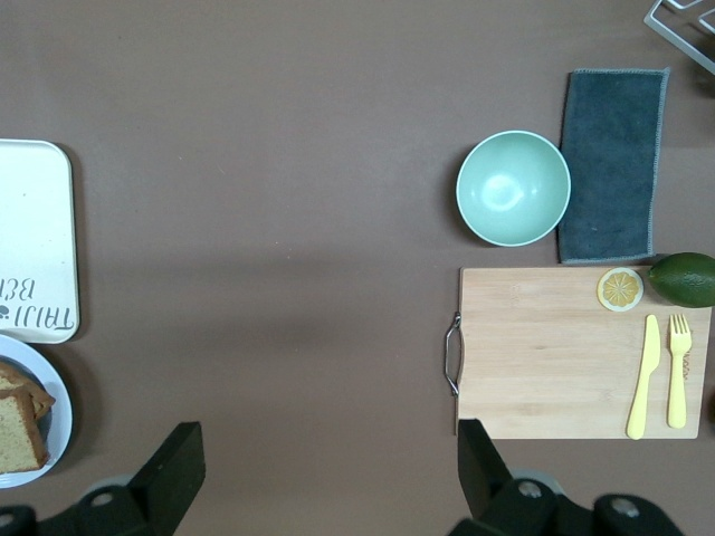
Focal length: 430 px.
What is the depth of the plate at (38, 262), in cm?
57.1
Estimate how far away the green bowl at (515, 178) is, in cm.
50.5
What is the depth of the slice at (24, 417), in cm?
57.2
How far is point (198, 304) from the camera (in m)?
0.58
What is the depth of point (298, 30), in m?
0.53
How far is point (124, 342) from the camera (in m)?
0.59
